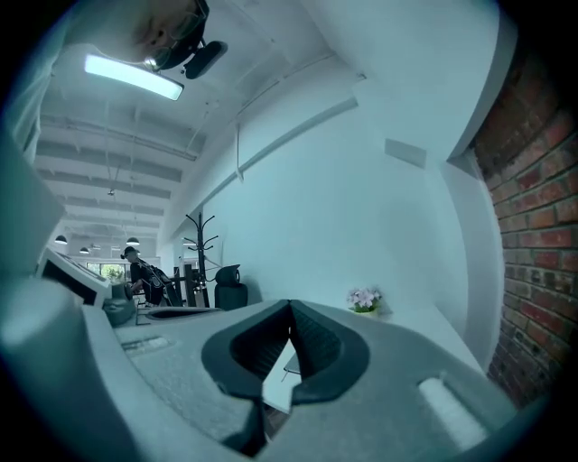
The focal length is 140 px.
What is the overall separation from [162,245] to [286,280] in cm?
621.4

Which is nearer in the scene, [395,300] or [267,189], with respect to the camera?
[395,300]

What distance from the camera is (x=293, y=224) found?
1.023 m

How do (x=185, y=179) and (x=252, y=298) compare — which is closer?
(x=252, y=298)

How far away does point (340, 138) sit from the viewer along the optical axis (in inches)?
34.13

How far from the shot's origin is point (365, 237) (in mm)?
727

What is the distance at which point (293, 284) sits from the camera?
96.8 centimetres

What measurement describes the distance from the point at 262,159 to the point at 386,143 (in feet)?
3.809

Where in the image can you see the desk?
[282,379]

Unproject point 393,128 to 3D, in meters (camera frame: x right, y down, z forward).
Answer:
(0.559, -0.551, 0.523)

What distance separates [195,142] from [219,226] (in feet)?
7.677

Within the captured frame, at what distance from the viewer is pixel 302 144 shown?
1.063 m

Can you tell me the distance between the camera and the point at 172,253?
149.13 inches

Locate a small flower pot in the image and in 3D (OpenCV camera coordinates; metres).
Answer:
(364, 299), at (0.349, 0.316, 0.548)

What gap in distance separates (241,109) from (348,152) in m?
2.043

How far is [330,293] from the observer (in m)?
0.803

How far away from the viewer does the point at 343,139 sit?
2.787 ft

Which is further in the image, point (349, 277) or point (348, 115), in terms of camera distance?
point (348, 115)

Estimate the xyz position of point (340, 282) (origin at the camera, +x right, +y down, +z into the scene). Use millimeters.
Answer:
(311, 318, 778)
